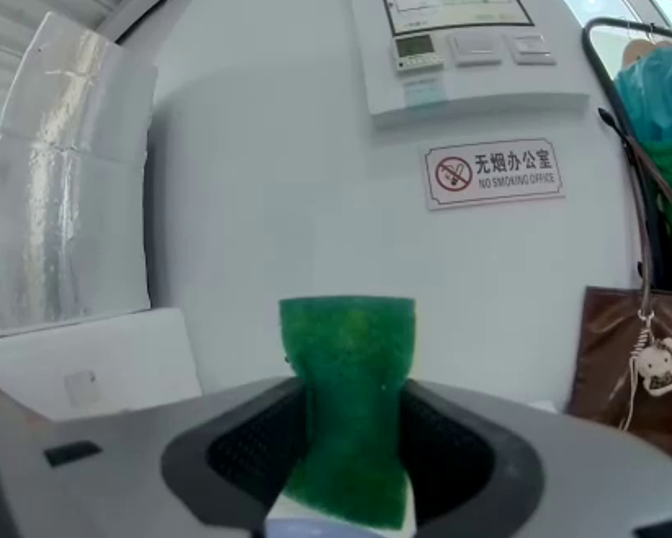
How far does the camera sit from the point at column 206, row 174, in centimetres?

55.0 centimetres

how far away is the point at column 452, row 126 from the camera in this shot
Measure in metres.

0.387 metres

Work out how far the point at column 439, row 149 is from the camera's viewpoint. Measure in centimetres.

39.7 centimetres

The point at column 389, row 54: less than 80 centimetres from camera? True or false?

True

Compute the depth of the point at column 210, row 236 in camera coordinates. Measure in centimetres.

54.6 centimetres

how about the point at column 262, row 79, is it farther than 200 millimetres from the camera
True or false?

True

